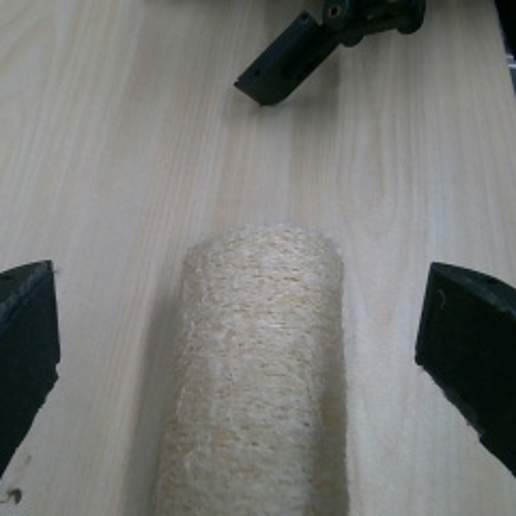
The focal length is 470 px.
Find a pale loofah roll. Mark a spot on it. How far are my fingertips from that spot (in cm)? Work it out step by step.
Where the fingertips would meet: at (237, 289), depth ≈ 11.4 cm
Pale loofah roll: at (252, 448), depth ≈ 10.2 cm
Ahead = object depth − fingertip depth = 10.2 − 11.4 = -1.2 cm
Right of the fingertips ≈ 0.2 cm
Down from the fingertips ≈ 3.4 cm
Total distance = √(ahead² + right² + down²) = √((-1.2)² + 0.2² + 3.4²) = 3.6 cm
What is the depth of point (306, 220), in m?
0.19
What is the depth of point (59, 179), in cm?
19.5
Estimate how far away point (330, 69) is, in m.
0.23
